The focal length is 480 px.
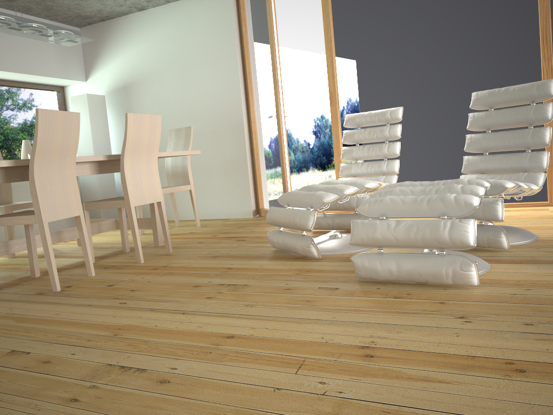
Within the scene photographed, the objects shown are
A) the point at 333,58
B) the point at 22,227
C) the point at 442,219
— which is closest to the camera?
the point at 442,219

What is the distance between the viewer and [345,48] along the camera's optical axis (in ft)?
15.5

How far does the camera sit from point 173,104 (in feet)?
18.0

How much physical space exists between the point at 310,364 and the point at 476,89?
11.7ft

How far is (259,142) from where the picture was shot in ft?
16.5

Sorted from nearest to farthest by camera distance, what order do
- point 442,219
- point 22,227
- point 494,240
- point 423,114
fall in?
1. point 442,219
2. point 494,240
3. point 423,114
4. point 22,227

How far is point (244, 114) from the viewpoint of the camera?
16.9ft

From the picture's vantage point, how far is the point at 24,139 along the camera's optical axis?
5667 millimetres

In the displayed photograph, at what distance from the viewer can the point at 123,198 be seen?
345 centimetres

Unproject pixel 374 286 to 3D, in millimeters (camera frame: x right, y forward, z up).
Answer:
(454, 2218, -431)

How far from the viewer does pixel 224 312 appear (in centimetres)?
203

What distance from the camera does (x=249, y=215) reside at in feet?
17.1

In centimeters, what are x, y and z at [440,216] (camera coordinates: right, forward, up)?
(74, 215, -10)

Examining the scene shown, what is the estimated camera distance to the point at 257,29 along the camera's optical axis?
468 centimetres

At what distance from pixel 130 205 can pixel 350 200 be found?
1588 mm

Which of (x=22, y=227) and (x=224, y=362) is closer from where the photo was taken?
(x=224, y=362)

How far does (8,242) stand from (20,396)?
2146 millimetres

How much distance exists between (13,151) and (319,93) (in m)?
24.0

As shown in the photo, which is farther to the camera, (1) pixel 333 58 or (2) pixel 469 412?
(1) pixel 333 58

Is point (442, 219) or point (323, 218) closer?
point (442, 219)

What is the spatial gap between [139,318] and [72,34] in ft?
8.72

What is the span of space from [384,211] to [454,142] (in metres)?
2.44

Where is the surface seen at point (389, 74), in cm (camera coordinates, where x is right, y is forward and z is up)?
(107, 457, 113)
